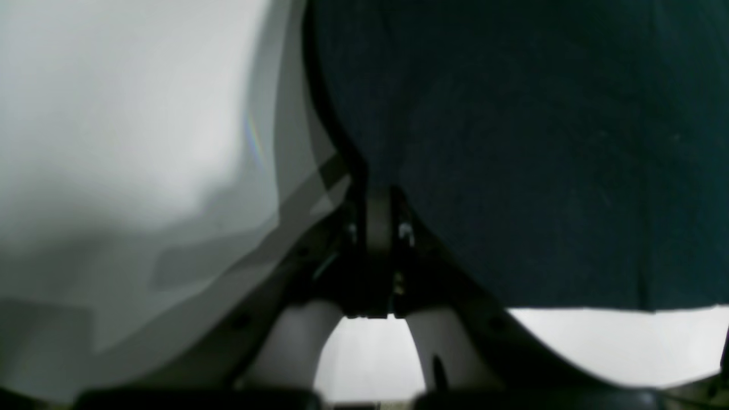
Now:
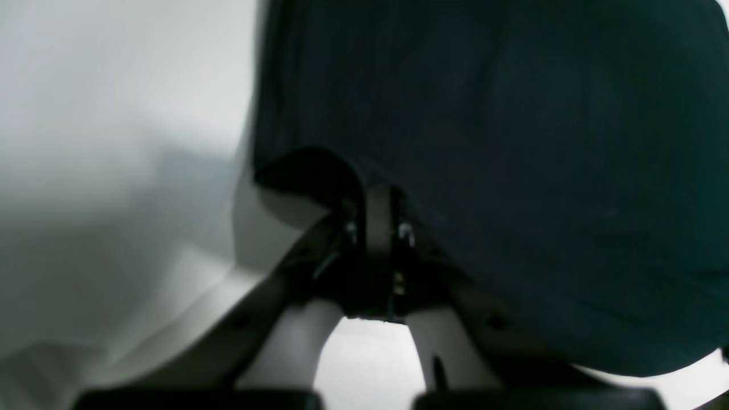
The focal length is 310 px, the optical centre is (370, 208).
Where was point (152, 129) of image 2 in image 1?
out of view
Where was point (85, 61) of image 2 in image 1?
out of view
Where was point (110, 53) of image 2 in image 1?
out of view
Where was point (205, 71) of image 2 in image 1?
out of view
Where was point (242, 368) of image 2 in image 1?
on the gripper
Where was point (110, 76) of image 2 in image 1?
out of view
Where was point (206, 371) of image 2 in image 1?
on the gripper
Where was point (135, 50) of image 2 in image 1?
out of view
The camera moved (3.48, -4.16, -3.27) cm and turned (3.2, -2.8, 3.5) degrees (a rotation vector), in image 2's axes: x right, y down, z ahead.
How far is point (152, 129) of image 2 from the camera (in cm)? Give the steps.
Same point in image 1: out of view, so can't triangulate
Estimated depth: about 14.3 cm
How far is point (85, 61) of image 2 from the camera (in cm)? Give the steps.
Same point in image 1: out of view, so can't triangulate
Estimated depth: about 13.5 cm
